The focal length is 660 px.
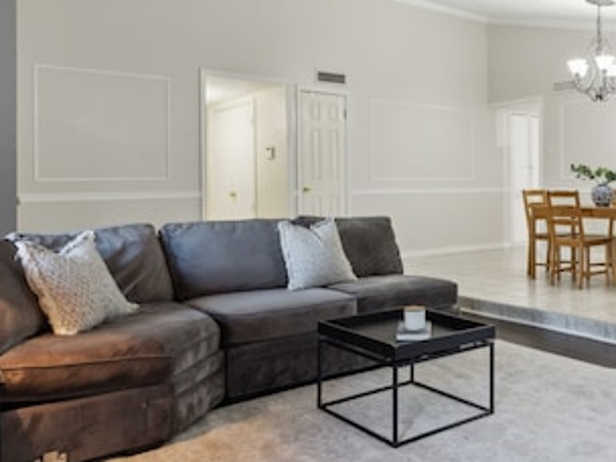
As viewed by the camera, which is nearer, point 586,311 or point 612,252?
point 586,311

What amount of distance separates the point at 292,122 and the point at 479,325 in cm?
424

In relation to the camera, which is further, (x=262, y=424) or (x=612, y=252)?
(x=612, y=252)

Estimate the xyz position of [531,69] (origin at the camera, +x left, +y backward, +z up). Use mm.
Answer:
(-2822, -7891, 2030)

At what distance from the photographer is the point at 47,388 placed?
8.70 feet

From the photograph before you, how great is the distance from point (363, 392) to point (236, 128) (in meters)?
5.10

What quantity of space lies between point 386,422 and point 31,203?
12.0 feet

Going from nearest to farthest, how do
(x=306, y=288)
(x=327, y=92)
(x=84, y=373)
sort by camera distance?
(x=84, y=373), (x=306, y=288), (x=327, y=92)

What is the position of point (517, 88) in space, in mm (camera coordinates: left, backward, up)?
(-2696, -8083, 1834)

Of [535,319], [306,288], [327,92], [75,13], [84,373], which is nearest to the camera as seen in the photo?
[84,373]

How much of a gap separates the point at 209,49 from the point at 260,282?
3107mm

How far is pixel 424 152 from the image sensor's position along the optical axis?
791cm

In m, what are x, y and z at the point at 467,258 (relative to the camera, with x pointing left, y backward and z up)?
(-1.93, -7.79, -0.33)

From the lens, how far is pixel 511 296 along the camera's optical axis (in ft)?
17.2

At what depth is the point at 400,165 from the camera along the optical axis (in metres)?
7.71

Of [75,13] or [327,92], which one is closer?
[75,13]

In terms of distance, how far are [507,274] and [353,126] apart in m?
2.35

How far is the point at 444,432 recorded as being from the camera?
9.29ft

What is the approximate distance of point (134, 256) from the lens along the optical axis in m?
3.64

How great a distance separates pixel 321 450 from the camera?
275 centimetres

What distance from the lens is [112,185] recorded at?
5835 millimetres

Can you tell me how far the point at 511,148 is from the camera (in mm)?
8816

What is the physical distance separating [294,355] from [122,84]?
10.9 feet
